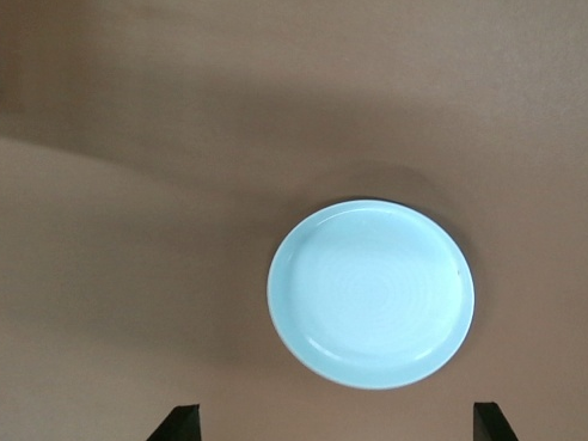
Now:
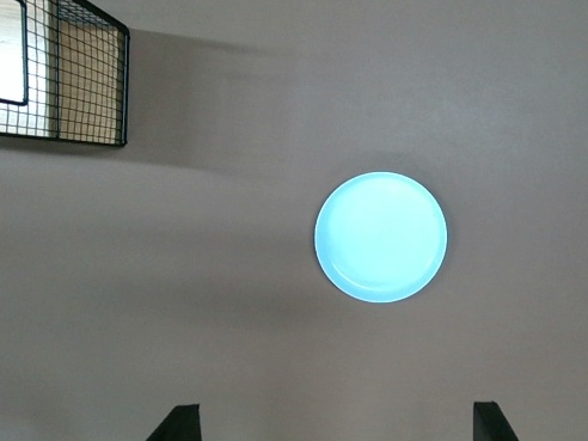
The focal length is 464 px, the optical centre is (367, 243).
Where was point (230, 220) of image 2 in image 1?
[148, 239]
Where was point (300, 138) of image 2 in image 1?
[256, 126]
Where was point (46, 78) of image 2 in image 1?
out of view
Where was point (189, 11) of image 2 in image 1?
out of view
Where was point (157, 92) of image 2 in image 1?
[32, 28]
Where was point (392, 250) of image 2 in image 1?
[386, 314]
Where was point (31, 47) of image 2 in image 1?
out of view
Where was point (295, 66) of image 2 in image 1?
[253, 1]
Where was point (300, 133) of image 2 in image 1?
[256, 118]
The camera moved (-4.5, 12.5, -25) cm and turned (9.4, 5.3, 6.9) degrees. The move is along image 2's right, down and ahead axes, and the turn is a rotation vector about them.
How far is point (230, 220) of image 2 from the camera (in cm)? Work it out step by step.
Same point in image 1: (148, 239)
Lens distortion: small
Without the rotation = (148, 239) rotated by (-9.4, -5.3, -6.9) degrees = (94, 348)
Shift in x = 94 − 230 = -136 px
Pixels from centre = 94 − 367 = -273 px
Depth = (focal length × move right − pixels from centre × move ahead) ÷ shift = (464 × (-4.5) − (-273) × (-25)) ÷ (-136) = (-2088 − 6825) ÷ (-136) = -8913 ÷ (-136) = 65.5 cm
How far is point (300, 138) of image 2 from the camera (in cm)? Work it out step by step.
Same point in image 1: (256, 126)
Lens distortion: small
Without the rotation = (256, 126) rotated by (-9.4, -5.3, -6.9) degrees = (204, 219)
Shift in x = 204 − 300 = -96 px
Pixels from centre = 204 − 367 = -163 px
Depth = (focal length × move right − pixels from centre × move ahead) ÷ shift = (464 × (-4.5) − (-163) × (-25)) ÷ (-96) = (-2088 − 4075) ÷ (-96) = -6163 ÷ (-96) = 64.2 cm
